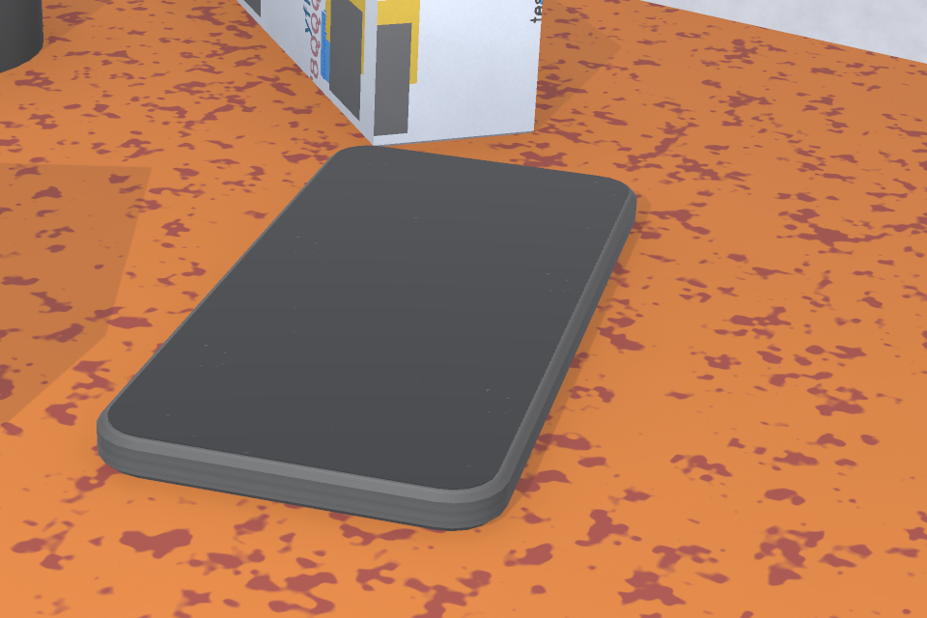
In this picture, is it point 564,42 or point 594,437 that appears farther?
point 564,42

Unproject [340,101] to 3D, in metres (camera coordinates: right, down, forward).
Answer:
(-0.033, -0.055, 0.519)

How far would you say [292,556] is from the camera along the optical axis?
12.76 inches

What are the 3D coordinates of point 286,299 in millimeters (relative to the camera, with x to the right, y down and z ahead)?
(-36, -2, 395)

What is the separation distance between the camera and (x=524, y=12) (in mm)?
497

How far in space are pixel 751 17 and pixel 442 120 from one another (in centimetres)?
268.4

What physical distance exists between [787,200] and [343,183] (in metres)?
0.11

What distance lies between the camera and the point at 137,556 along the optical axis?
1.056ft

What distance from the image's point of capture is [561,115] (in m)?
0.53

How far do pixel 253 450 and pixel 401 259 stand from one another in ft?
0.29

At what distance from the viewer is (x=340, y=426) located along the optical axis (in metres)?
0.35

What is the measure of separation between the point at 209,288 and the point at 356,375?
6.4 centimetres

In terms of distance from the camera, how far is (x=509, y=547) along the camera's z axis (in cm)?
33.0

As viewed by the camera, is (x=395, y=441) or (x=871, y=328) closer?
(x=395, y=441)

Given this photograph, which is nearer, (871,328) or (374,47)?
(871,328)

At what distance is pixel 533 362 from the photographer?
14.75 inches

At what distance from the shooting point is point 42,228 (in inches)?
17.39

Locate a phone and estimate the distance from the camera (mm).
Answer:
(381, 341), 380 mm
